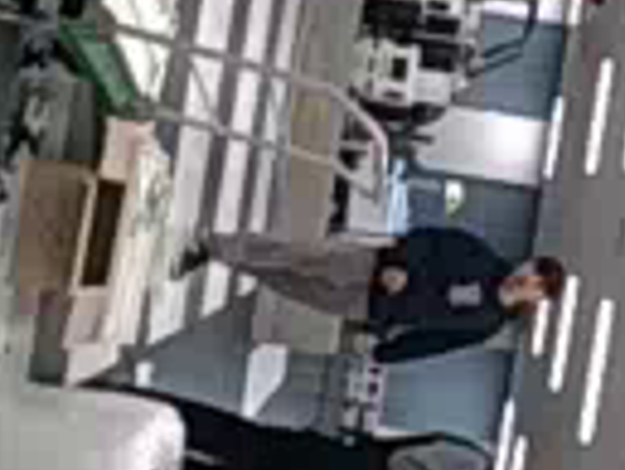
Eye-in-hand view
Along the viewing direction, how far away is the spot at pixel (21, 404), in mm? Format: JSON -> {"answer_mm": 2623}
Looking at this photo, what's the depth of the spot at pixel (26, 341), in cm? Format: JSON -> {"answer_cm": 309.0}
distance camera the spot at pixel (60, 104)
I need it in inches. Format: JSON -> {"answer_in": 118.0}
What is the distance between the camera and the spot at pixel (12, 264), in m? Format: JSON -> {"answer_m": 2.856}
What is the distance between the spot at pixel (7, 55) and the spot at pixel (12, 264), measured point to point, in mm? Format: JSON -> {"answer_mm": 560}
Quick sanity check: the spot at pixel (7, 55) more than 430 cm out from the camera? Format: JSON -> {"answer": false}
